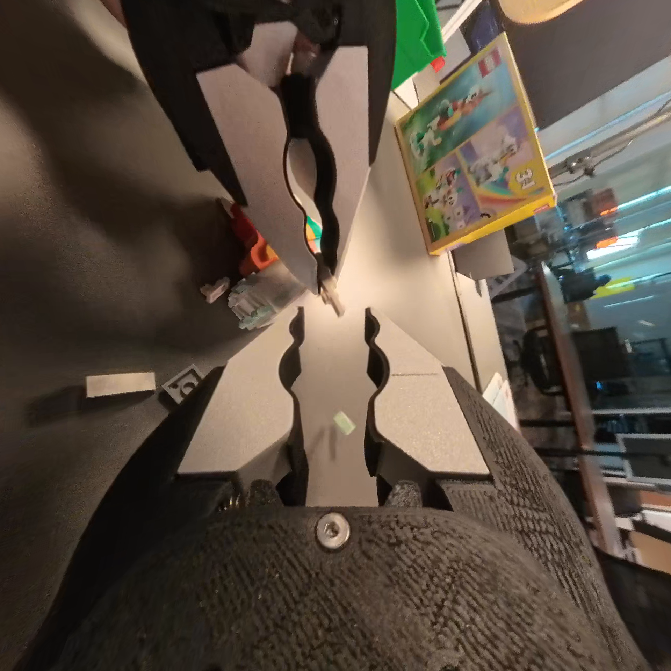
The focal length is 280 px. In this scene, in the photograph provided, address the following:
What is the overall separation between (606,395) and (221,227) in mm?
6607

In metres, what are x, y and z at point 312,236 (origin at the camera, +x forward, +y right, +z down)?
(0.205, -0.017, -0.072)

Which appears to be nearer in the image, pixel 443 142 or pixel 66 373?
pixel 66 373

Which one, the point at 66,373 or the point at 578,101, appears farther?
the point at 578,101

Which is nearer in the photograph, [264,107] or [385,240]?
[264,107]

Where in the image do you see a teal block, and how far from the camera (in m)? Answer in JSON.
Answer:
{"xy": [250, 301], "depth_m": 0.154}

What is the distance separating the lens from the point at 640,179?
13.120 ft

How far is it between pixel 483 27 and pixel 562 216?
467.7 cm

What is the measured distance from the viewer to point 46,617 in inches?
3.72

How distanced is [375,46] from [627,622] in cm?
224.7

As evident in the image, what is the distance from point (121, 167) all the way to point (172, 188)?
0.022m

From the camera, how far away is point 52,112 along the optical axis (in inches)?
4.92

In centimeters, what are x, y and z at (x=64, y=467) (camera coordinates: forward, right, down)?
(10.4, -10.0, 4.9)

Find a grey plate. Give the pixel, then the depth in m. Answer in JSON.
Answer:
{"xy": [181, 384], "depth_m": 0.133}

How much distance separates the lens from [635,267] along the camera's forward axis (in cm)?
443.7

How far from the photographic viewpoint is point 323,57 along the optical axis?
10.6 cm

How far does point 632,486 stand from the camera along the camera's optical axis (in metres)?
3.418

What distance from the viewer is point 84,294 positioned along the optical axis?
0.391ft

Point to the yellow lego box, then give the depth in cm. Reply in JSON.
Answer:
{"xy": [475, 145], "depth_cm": 33.3}

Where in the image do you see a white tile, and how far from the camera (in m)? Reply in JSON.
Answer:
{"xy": [120, 384], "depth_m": 0.115}

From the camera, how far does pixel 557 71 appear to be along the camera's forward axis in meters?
1.404
